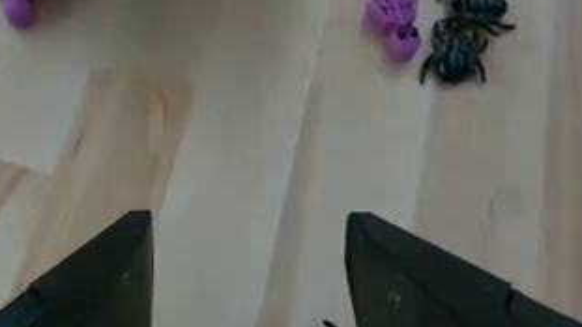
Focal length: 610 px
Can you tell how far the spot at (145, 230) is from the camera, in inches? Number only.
3.8
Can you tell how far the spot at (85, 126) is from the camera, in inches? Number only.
8.9
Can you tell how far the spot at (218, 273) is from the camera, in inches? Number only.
8.5
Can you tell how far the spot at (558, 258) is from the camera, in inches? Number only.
9.0
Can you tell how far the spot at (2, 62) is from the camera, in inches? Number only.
9.1
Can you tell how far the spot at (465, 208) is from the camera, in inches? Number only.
9.1
